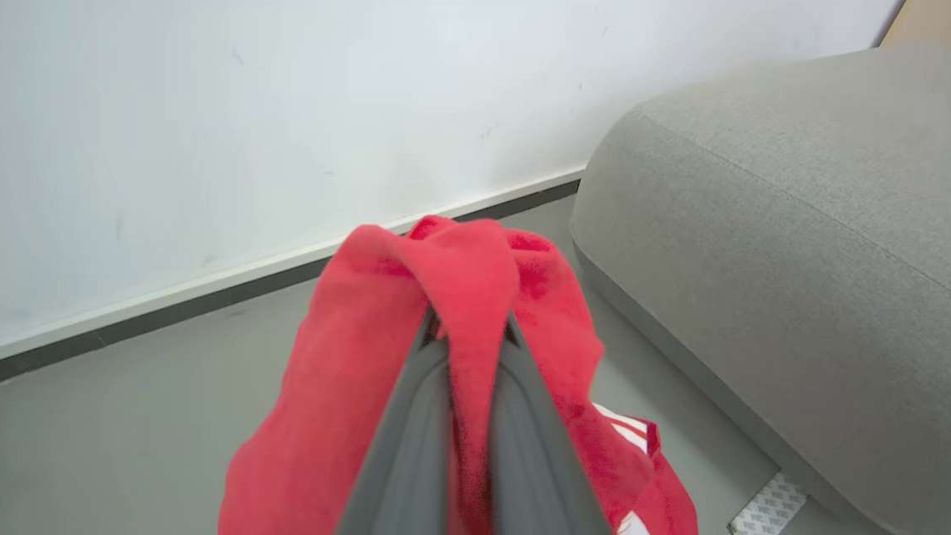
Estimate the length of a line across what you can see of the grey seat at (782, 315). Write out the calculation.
True size ≈ 53.1 cm
Edges: (782, 65), (782, 468)
Size in the image = 468 − 65 = 403 px
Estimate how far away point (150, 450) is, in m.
0.51
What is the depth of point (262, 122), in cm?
53.5
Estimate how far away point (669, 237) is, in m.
0.50
